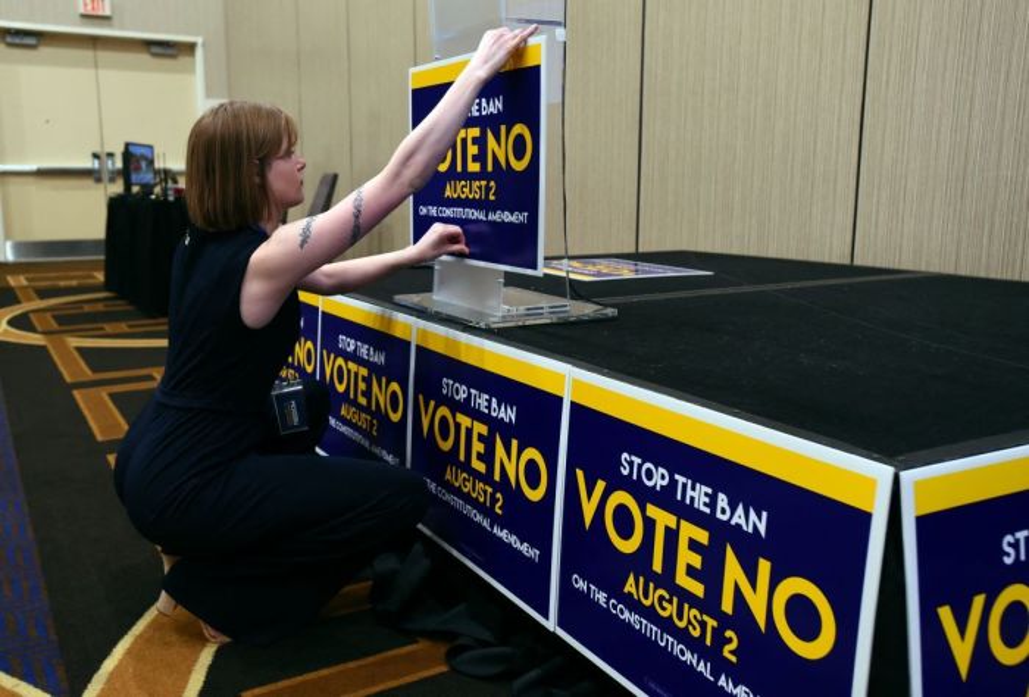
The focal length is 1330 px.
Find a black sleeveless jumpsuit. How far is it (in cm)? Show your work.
Position in the image: (241, 465)
Opposite edges: (185, 236), (297, 627)
Span in the image = sqrt((297 - 185)**2 + (627 - 236)**2) = 407 px
Actual span ~ 79.4 cm
Depth = focal length * actual span / span in the image = 1330 * 79.4 / 407 = 259.5 cm
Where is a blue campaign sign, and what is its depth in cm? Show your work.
Position in the image: (490, 458)
Opposite edges: (463, 337), (549, 625)
Span in the image = sqrt((549 - 463)**2 + (625 - 337)**2) = 301 px
Actual span ~ 58.6 cm
Depth = focal length * actual span / span in the image = 1330 * 58.6 / 301 = 258.9 cm
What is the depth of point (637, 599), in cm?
223.4
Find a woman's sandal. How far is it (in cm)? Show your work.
Position in the image: (165, 597)
Opposite edges: (166, 555), (166, 613)
Span in the image = 613 - 555 = 58 px
Actual span ~ 12.3 cm
Depth = focal length * actual span / span in the image = 1330 * 12.3 / 58 = 282.1 cm
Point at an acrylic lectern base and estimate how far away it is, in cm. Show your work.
Position in the image: (496, 300)
Opposite edges: (396, 297), (616, 315)
Span in the image = sqrt((616 - 396)**2 + (315 - 297)**2) = 221 px
Actual span ~ 47.7 cm
Depth = focal length * actual span / span in the image = 1330 * 47.7 / 221 = 287.1 cm
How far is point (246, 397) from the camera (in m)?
2.598
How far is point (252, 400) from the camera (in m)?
2.611
